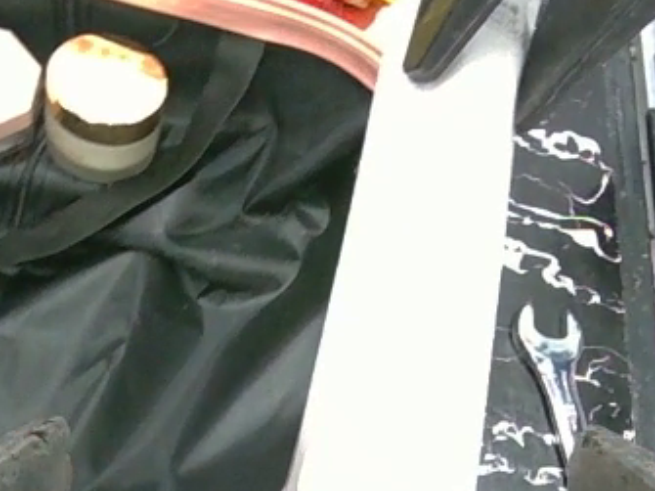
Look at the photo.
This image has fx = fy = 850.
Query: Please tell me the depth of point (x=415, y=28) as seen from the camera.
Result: Roughly 203 mm
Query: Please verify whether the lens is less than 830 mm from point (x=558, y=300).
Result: Yep
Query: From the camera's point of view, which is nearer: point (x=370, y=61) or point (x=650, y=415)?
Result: Point (x=370, y=61)
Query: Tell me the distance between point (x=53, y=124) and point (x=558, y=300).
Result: Roughly 308 mm
